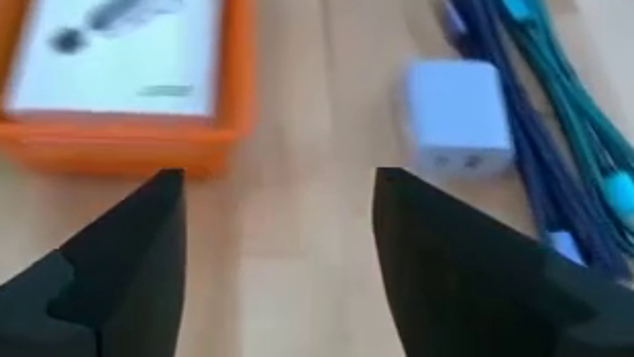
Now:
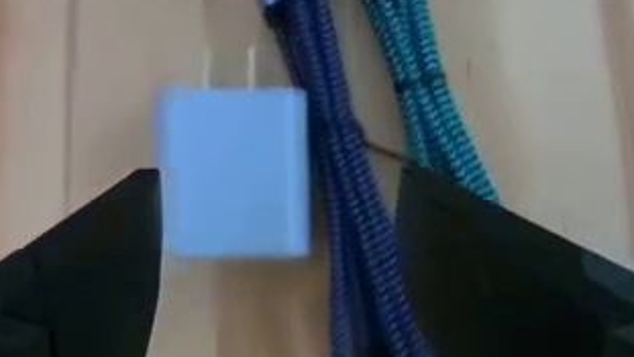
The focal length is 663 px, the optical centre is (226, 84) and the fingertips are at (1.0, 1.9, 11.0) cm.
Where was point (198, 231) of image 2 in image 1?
[444, 132]
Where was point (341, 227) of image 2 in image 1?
[527, 146]
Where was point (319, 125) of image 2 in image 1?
[507, 88]
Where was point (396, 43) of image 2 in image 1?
[542, 54]
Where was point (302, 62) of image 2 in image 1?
[491, 57]
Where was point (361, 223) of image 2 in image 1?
[541, 142]
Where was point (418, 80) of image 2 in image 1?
[561, 74]
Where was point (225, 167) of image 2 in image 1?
[455, 102]
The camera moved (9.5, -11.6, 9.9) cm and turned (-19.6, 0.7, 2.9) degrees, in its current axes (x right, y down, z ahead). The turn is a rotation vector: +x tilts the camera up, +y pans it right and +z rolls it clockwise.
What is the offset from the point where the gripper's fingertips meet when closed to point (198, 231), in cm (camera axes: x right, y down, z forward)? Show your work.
Match in image 1: (444, 132)
Lens distortion: small
Without the rotation = (444, 132) rotated by (19.6, -0.7, -2.9) degrees = (439, -111)
Disparity in y = -111 - 231 = -342 px
Pixels from centre = -111 - 84 = -195 px
Depth = (focal length · move down - pixels from centre · move ahead) / disparity = (663 · (-11.6) - (-195) · 9.9) / (-342) = (-7690.8 - (-1930.5)) / (-342) = -5760.3 / (-342) = 16.8 cm
Right of the camera = (x - centre x) · depth / focal length = (198 - 226) · 16.8 / 663 = -0.7 cm
Down from the camera = (y - centre y) · depth / focal length = (231 - 84) · 16.8 / 663 = 3.7 cm
Offset = (right, down, depth) - fingertips = (-0.7, 3.7, 16.8) - (1.0, 1.9, 11.0) = (-1.7, 1.8, 5.8) cm
Would closing now pinch that exact spot? no
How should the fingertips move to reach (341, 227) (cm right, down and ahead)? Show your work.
Match in image 1: (527, 146)
Lens distortion: small
Without the rotation = (527, 146) rotated by (19.6, -0.7, -2.9) degrees = (523, -100)
Disparity in y = -100 - 227 = -327 px
Pixels from centre = -100 - 84 = -184 px
Depth = (focal length · move down - pixels from centre · move ahead) / disparity = (663 · (-11.6) - (-184) · 9.9) / (-327) = (-7690.8 - (-1821.6)) / (-327) = -5869.2 / (-327) = 17.9 cm
Right of the camera = (x - centre x) · depth / focal length = (341 - 226) · 17.9 / 663 = 3.1 cm
Down from the camera = (y - centre y) · depth / focal length = (227 - 84) · 17.9 / 663 = 3.9 cm
Offset = (right, down, depth) - fingertips = (3.1, 3.9, 17.9) - (1.0, 1.9, 11.0) = (2.1, 2.0, 6.9) cm
Would closing now pinch that exact spot? no
